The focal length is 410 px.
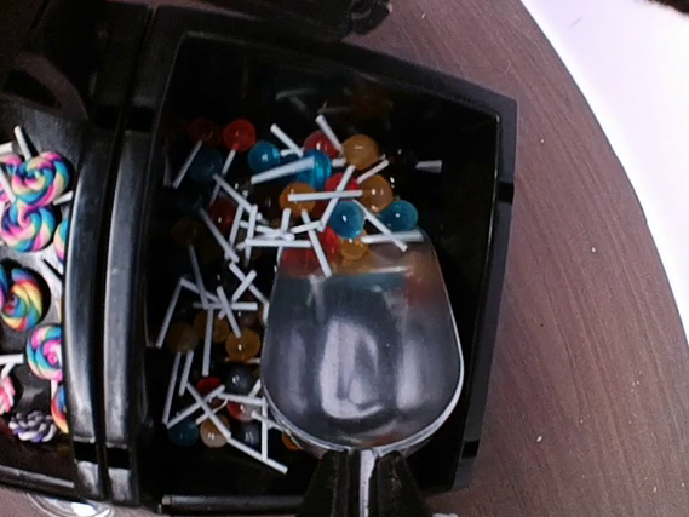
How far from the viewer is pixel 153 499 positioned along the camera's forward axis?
11.1cm

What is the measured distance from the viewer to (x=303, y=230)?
155 mm

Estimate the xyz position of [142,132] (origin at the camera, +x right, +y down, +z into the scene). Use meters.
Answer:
(-0.052, -0.032, 0.094)

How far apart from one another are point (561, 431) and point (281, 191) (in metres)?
0.276

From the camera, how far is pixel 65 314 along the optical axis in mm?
89

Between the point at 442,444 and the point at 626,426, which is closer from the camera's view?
the point at 442,444

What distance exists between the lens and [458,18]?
34.0 centimetres

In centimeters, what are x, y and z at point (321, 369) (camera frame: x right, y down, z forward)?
(-0.7, 3.2, 11.6)

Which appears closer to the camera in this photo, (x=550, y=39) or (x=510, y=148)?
(x=510, y=148)

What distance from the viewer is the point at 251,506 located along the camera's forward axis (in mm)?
132

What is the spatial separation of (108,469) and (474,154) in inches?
6.06

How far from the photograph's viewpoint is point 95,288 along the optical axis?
0.299 ft

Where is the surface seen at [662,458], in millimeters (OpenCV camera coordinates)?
(347, 224, 318)

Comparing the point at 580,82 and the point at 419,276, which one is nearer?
the point at 419,276

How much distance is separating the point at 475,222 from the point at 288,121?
0.078m

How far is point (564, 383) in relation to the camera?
28.2cm

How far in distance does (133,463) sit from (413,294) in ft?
0.333

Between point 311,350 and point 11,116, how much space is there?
6.39 inches

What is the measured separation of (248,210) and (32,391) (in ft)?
0.433

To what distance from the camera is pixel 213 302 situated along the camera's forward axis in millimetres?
158

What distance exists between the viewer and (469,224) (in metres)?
0.138

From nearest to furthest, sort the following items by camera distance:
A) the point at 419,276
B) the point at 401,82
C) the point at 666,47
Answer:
the point at 401,82 → the point at 419,276 → the point at 666,47

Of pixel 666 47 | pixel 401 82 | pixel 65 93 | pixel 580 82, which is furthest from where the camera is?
pixel 580 82
